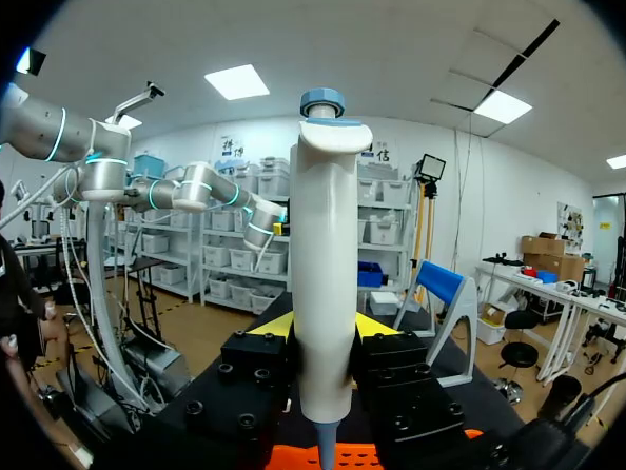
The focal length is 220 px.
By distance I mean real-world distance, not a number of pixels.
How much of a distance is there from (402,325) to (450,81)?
7.371 feet

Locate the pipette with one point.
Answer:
[321,284]

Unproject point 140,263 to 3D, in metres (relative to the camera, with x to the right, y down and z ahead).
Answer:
(-1.332, 0.222, 1.323)

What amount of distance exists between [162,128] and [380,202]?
3781 mm

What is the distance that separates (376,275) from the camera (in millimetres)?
2085

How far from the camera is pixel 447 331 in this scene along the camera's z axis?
14.09 inches

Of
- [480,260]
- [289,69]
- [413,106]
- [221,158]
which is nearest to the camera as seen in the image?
[289,69]

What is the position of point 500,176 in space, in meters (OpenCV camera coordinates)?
(2.744, -0.870, 2.332)

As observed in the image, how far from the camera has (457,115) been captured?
2.058m

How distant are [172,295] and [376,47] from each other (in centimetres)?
371.2

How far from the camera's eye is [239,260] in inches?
94.54

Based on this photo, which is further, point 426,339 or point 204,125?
point 204,125

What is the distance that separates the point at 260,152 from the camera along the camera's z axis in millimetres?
2867

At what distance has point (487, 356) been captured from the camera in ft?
4.509

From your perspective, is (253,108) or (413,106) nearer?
(413,106)

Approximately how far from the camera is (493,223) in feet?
7.797

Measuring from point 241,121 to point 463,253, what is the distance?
3.665 m

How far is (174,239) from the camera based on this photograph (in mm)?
3077
